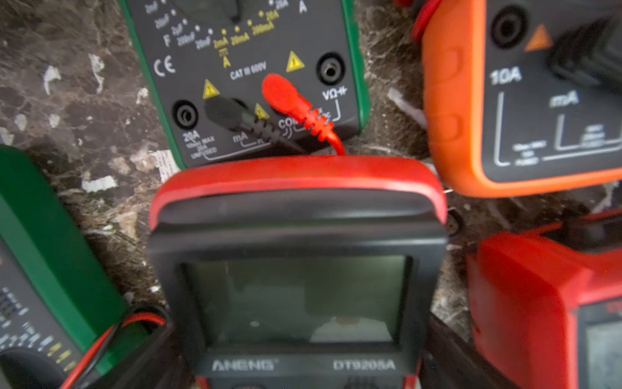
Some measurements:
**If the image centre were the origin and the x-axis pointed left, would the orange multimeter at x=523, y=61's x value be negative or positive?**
negative

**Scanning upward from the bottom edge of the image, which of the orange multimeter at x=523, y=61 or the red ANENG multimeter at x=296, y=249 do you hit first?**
the red ANENG multimeter

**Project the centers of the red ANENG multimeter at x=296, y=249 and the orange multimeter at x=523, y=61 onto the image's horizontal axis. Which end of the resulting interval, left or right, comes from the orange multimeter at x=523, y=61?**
right

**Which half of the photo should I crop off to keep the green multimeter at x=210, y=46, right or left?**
right

